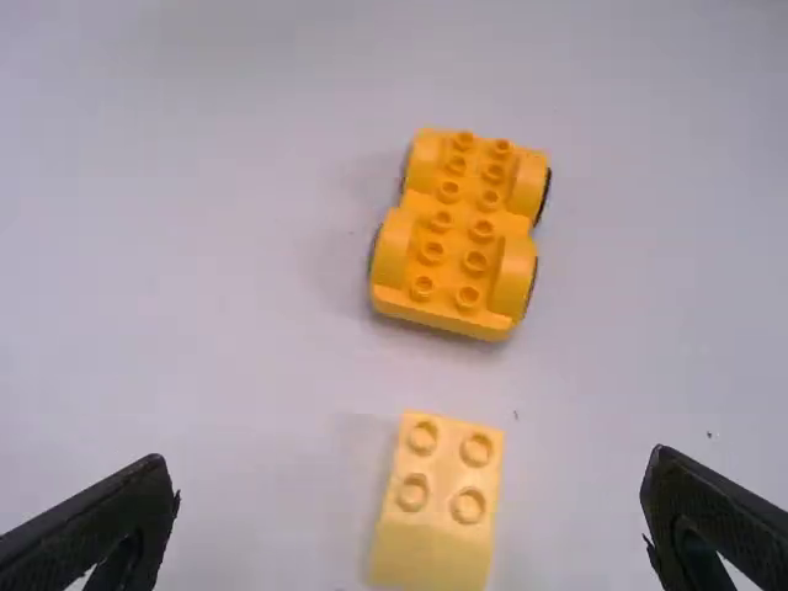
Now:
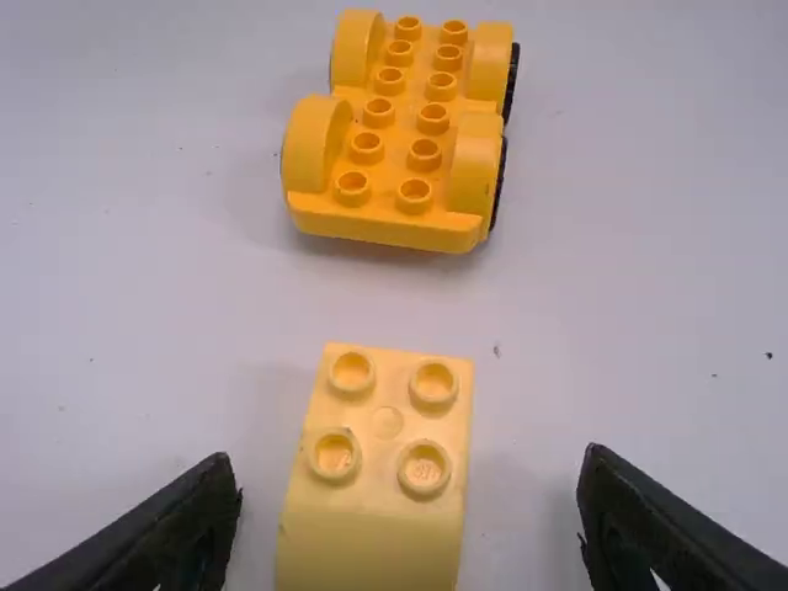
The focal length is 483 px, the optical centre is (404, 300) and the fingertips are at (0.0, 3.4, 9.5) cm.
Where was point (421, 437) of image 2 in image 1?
[468, 483]
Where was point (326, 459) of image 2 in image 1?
[406, 493]
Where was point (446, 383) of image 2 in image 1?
[486, 447]
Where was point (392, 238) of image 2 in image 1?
[447, 326]
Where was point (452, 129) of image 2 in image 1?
[497, 242]
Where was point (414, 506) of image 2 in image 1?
[462, 528]
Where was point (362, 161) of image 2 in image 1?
[429, 264]
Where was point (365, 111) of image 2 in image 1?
[432, 221]
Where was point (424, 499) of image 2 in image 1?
[468, 523]
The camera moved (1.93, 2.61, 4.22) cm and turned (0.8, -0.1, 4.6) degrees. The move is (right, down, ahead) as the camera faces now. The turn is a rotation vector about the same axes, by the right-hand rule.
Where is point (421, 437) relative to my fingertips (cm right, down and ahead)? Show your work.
In image 1: (468, 483)
Lens distortion: small
Without the rotation = (468, 483) rotated by (-0.8, 0.1, -4.6) degrees = (484, 485)
Parallax in x = 484 - 421 = 63 px
Pixels from centre = 484 - 404 = 80 px
Depth = (focal length · move right - pixels from centre · move ahead) / parallax = (483 · 1.93 - 80 · 4.22) / 63 = (932.19 - 337.6) / 63 = 594.59 / 63 = 9.4 cm
Right of the camera = (x - centre x) · depth / focal length = (421 - 404) · 9.4 / 483 = 0.3 cm
Down from the camera = (y - centre y) · depth / focal length = (437 - 300) · 9.4 / 483 = 2.7 cm
Offset = (right, down, depth) - fingertips = (0.3, 2.7, 9.4) - (0.0, 3.4, 9.5) = (0.3, -0.7, -0.1) cm
Between the fingers? yes
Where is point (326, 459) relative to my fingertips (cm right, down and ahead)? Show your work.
In image 1: (406, 493)
Lens distortion: small
Without the rotation = (406, 493) rotated by (-0.8, 0.1, -4.6) degrees = (423, 500)
Parallax in x = 423 - 326 = 97 px
Pixels from centre = 423 - 404 = 19 px
Depth = (focal length · move right - pixels from centre · move ahead) / parallax = (483 · 1.93 - 19 · 4.22) / 97 = (932.19 - 80.18) / 97 = 852.01 / 97 = 8.8 cm
Right of the camera = (x - centre x) · depth / focal length = (326 - 404) · 8.8 / 483 = -1.4 cm
Down from the camera = (y - centre y) · depth / focal length = (459 - 300) · 8.8 / 483 = 2.9 cm
Offset = (right, down, depth) - fingertips = (-1.4, 2.9, 8.8) - (0.0, 3.4, 9.5) = (-1.4, -0.5, -0.7) cm
Between the fingers? yes
